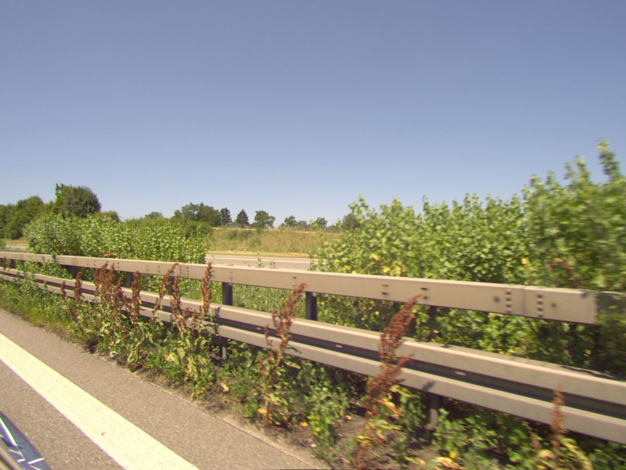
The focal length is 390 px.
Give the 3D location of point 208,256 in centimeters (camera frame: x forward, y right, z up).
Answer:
(826, -221, -44)

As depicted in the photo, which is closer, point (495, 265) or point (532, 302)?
point (532, 302)

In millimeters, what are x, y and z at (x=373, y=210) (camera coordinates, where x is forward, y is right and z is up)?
(3273, 507, 199)

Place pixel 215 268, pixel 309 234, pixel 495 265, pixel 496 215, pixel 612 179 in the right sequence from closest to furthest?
pixel 612 179 < pixel 496 215 < pixel 215 268 < pixel 495 265 < pixel 309 234

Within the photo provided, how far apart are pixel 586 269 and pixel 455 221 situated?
1.66 m

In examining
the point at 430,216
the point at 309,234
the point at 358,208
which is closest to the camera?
the point at 358,208

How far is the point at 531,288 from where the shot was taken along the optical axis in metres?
2.65

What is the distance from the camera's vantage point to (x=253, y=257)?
654 centimetres

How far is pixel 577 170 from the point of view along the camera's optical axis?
2262 millimetres

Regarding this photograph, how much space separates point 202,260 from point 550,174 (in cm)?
672

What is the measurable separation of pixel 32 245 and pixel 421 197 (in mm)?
9820

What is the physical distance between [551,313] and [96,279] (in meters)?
8.64

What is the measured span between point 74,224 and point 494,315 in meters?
9.26

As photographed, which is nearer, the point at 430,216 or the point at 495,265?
the point at 430,216

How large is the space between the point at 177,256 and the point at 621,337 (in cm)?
800

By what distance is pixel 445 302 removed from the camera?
236 cm

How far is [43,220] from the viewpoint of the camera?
8.78 meters

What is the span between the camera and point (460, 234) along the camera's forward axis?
4225 mm

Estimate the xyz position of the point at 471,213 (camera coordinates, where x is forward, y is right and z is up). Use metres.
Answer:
(4.44, 1.80, 0.24)

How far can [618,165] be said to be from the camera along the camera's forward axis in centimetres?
219

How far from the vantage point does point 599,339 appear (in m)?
2.33

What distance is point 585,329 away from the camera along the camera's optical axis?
92.9 inches
